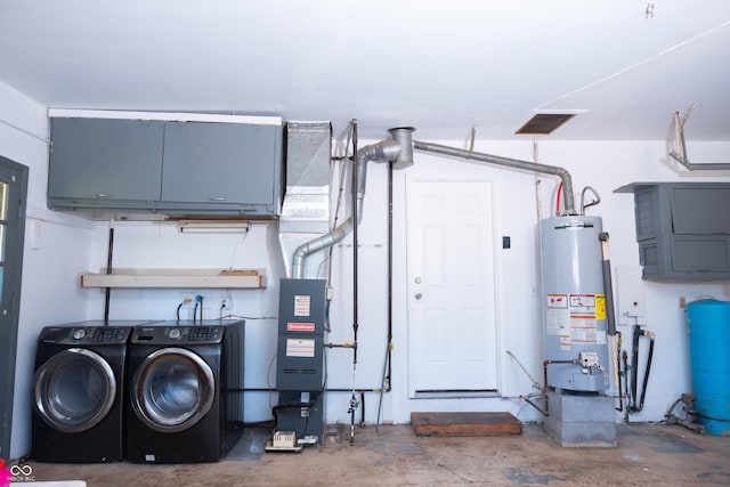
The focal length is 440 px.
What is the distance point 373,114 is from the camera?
348cm

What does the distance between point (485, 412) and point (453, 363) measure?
48cm

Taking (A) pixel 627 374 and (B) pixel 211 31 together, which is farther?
(A) pixel 627 374

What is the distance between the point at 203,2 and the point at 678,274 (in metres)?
3.92

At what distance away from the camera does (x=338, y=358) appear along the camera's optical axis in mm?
3779

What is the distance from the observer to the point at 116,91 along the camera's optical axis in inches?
122

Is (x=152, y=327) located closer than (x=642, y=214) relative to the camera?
Yes

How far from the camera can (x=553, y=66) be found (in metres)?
2.75

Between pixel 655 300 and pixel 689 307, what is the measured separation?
0.82ft

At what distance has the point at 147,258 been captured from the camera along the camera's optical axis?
3814 millimetres

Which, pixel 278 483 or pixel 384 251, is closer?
pixel 278 483

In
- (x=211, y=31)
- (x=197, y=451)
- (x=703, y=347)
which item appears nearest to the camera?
(x=211, y=31)

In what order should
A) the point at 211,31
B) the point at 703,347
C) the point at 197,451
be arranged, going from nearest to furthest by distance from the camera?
the point at 211,31, the point at 197,451, the point at 703,347

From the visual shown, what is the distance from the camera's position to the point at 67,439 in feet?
9.51

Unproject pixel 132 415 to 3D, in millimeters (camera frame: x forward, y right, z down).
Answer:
(2924, -1539, 1142)

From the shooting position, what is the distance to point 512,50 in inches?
101

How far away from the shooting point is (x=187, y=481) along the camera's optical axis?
267cm

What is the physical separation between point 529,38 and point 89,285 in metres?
3.58

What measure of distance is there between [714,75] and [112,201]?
4.23m

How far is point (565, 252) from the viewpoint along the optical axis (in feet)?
11.4

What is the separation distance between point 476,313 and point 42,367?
3.29m

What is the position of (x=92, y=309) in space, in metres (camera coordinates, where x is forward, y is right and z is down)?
(3.75, -2.31, 0.56)

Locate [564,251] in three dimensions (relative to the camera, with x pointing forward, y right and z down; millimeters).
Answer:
(3477, 1569, 63)
